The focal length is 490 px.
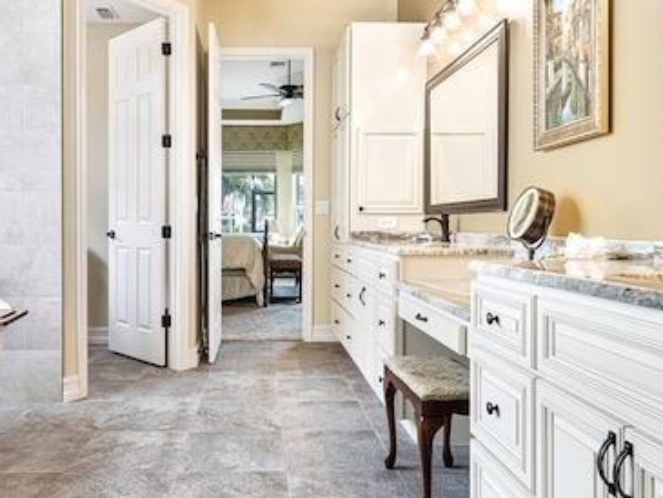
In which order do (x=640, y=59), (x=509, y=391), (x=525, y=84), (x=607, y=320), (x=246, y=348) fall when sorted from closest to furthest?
(x=607, y=320) < (x=509, y=391) < (x=640, y=59) < (x=525, y=84) < (x=246, y=348)

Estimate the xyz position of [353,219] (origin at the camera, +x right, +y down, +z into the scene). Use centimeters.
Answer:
(12, -21, 356)

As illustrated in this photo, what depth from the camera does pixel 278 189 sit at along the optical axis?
9.09 meters

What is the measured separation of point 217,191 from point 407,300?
189 cm

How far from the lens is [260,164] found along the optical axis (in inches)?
356

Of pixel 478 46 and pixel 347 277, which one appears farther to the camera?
pixel 347 277

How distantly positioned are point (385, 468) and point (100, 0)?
3.37m

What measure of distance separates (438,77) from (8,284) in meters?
2.85

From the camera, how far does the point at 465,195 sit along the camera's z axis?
9.58 ft

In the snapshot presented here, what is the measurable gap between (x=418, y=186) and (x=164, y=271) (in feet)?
6.07

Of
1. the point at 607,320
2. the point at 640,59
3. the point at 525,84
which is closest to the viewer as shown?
the point at 607,320

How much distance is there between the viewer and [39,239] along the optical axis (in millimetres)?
2471

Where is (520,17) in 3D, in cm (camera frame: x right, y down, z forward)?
(81, -103, 237)

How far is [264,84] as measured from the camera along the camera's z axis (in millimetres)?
6580

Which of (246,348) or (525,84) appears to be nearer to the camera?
(525,84)

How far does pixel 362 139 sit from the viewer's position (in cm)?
352

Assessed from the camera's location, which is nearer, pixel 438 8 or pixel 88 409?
pixel 88 409

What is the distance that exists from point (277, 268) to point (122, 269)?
3.07 m

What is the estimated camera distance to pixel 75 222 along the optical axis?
2.59m

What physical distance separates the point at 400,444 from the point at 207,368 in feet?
5.06

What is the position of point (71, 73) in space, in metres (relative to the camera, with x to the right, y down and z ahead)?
(-1.45, -0.98, 2.56)

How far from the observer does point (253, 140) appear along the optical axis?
894 centimetres

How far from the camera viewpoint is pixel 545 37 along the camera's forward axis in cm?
215
